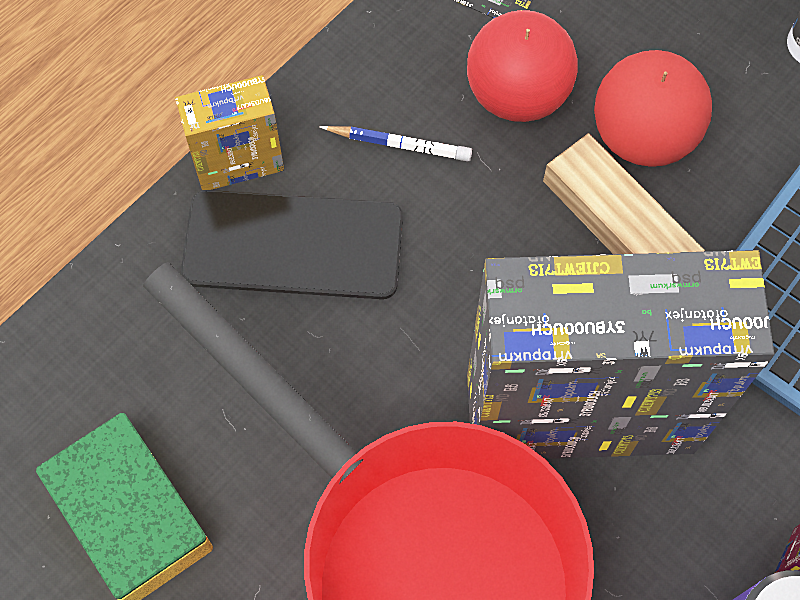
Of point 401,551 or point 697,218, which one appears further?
point 697,218

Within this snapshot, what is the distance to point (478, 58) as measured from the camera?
36.90 inches

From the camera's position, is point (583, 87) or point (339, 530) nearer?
point (339, 530)

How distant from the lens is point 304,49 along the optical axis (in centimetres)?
100.8

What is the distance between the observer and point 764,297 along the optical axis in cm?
71.1

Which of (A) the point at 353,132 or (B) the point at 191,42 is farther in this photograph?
(B) the point at 191,42

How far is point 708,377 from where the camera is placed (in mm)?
734

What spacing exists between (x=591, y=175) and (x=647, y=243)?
0.064 meters

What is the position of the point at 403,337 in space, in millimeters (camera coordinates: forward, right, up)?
(921, 2, -26)

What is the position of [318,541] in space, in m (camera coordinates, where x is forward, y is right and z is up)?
(0.808, -0.050, -0.149)

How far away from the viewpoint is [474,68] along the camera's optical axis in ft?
3.088

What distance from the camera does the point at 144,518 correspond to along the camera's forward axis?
834 mm

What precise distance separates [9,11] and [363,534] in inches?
46.85

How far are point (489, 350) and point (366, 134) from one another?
306 mm

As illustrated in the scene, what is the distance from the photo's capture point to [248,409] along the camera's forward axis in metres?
0.901

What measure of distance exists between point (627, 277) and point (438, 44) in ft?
1.181

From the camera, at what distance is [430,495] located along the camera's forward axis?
87.5cm
